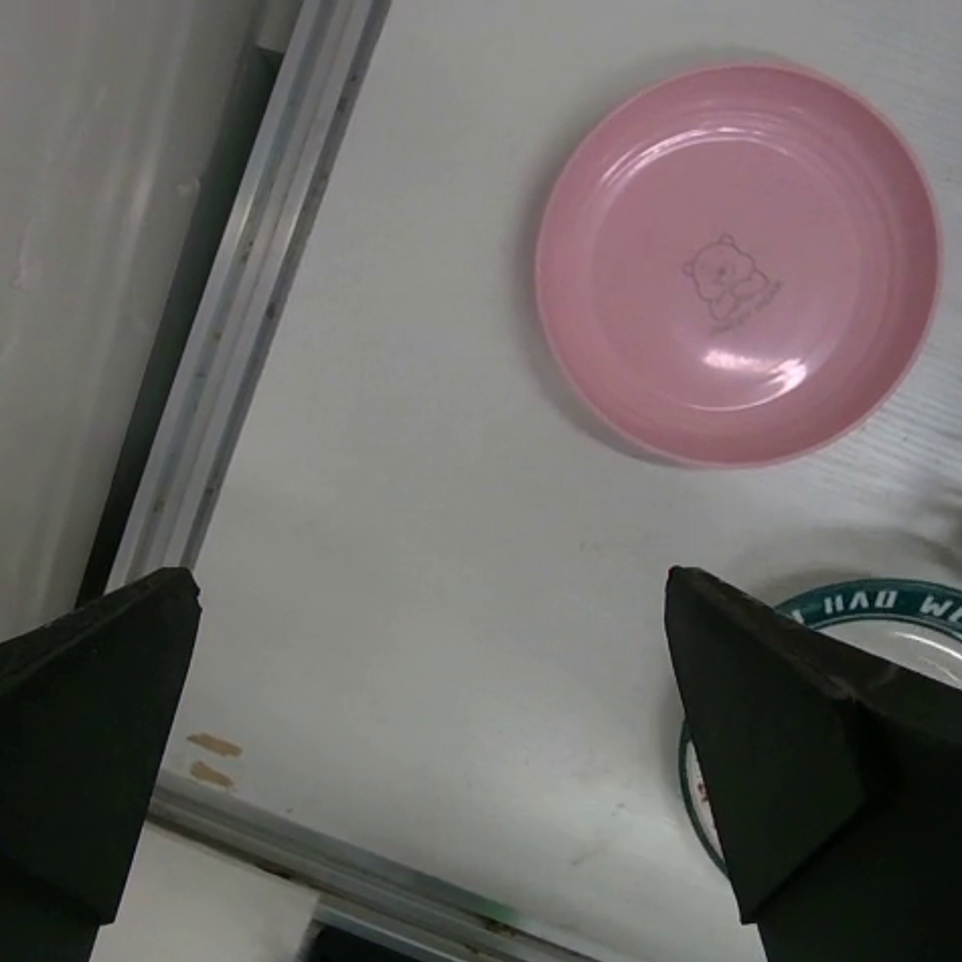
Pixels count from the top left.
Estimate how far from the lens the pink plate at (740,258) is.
41.1 centimetres

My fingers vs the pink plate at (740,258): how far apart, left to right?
right: 15.5 centimetres

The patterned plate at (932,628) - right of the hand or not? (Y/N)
Y

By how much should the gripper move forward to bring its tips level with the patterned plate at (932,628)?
12.7 centimetres

